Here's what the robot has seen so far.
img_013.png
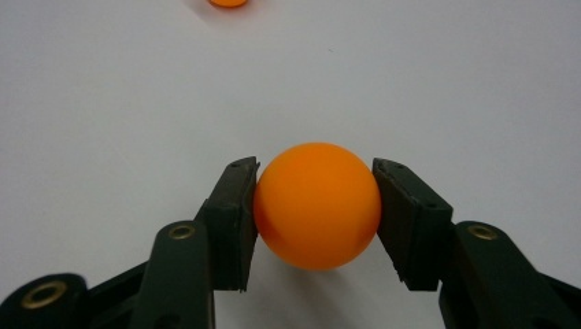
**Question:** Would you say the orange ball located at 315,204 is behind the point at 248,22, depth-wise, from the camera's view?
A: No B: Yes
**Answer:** A: No

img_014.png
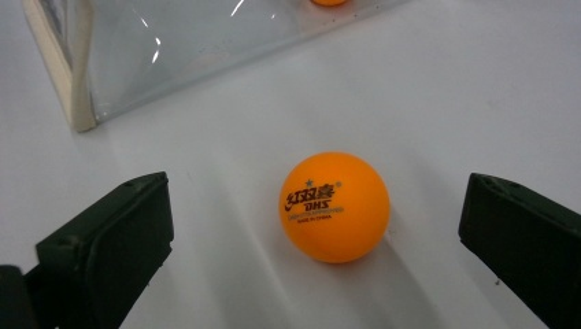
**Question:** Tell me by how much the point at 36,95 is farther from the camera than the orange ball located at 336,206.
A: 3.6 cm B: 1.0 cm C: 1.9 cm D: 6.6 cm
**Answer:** D: 6.6 cm

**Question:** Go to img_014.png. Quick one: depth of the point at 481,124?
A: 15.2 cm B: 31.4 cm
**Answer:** A: 15.2 cm

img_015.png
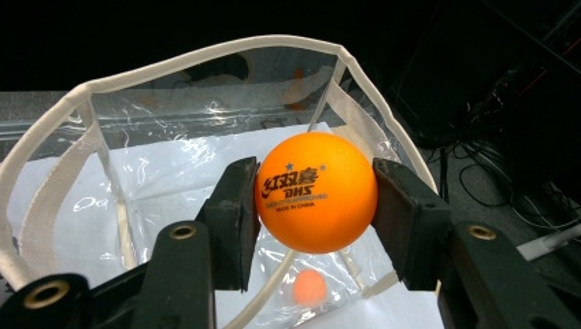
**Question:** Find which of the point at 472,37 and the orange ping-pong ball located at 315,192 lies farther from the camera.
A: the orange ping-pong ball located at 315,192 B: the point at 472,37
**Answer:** B: the point at 472,37

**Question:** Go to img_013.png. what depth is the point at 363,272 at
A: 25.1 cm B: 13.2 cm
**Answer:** B: 13.2 cm

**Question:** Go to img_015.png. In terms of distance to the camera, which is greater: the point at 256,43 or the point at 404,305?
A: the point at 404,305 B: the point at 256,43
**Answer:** A: the point at 404,305

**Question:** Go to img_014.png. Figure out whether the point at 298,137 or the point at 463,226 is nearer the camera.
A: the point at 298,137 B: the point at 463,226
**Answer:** B: the point at 463,226

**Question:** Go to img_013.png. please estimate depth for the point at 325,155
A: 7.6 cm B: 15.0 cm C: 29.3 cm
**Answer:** A: 7.6 cm

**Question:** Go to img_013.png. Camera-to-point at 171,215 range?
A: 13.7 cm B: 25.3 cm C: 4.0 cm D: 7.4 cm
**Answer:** A: 13.7 cm

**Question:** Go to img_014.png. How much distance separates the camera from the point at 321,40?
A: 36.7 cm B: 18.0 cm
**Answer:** B: 18.0 cm

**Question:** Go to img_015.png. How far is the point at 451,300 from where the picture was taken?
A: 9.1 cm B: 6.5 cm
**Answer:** B: 6.5 cm

